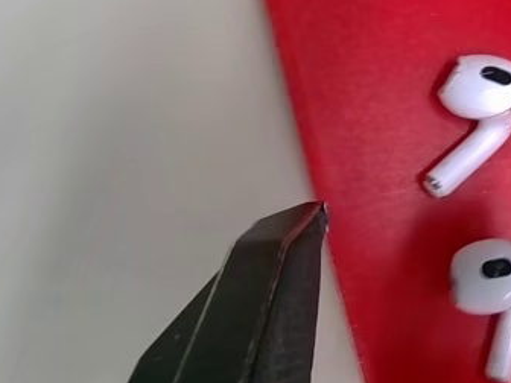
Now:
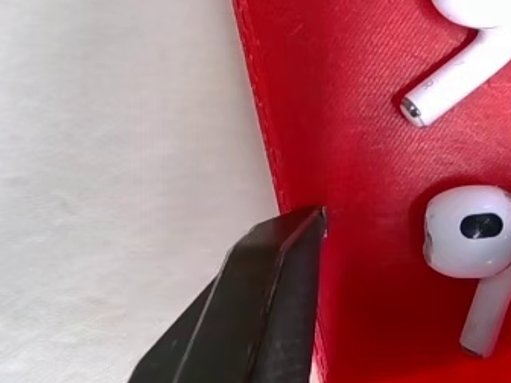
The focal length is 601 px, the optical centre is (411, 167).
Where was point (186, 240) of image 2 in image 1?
hidden
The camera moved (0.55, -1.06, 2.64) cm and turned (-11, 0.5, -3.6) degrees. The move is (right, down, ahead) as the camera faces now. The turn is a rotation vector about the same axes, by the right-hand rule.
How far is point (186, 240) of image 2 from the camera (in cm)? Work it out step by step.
In image 1: hidden, so can't triangulate
Estimated depth ≈ 11.4 cm
